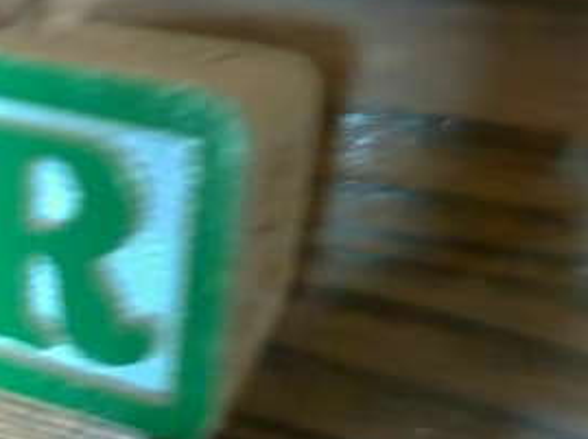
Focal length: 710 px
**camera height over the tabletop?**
7.8cm.

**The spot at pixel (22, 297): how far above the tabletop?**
3.0cm.

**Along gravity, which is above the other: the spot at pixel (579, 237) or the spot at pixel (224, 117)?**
The spot at pixel (224, 117).

